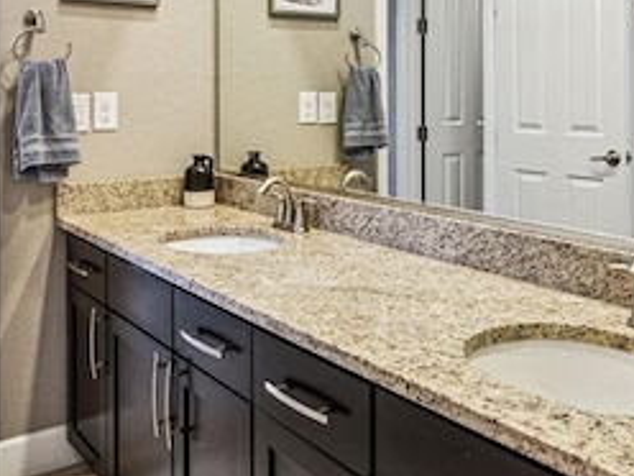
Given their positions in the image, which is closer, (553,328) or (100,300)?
(553,328)

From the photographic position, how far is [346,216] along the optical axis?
2.32 meters

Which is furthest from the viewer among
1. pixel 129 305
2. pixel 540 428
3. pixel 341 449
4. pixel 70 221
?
pixel 70 221

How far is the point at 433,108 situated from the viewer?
2067 mm

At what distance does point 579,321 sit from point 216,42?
1900mm

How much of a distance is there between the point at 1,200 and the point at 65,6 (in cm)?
65

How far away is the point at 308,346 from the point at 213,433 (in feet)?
1.67

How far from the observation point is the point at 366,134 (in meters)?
2.34

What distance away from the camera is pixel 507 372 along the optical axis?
4.51ft

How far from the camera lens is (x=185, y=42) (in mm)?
2845

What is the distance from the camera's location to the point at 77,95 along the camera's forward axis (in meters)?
2.66

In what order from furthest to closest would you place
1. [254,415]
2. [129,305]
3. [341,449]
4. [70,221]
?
[70,221] > [129,305] > [254,415] > [341,449]

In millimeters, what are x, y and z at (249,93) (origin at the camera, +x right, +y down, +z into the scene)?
(-232, -509, 2797)

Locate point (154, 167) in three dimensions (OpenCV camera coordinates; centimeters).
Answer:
(-56, -25, 286)

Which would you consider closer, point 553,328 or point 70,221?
point 553,328

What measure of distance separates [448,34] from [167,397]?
1.12 m

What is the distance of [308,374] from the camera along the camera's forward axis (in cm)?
144

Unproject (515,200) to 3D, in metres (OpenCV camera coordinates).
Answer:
(0.45, -0.09, 1.81)

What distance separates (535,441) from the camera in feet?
3.20

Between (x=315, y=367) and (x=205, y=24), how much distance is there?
181 centimetres

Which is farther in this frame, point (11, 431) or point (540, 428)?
point (11, 431)

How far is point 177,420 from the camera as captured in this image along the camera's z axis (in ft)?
6.47

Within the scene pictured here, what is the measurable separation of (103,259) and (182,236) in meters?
0.23
